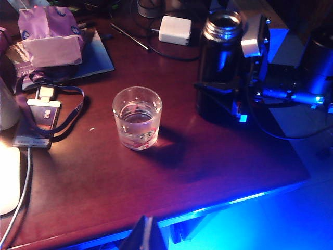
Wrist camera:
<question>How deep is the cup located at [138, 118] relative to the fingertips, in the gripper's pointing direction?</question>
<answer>31.9 cm or so.</answer>
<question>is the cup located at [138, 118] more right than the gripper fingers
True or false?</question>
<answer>false</answer>
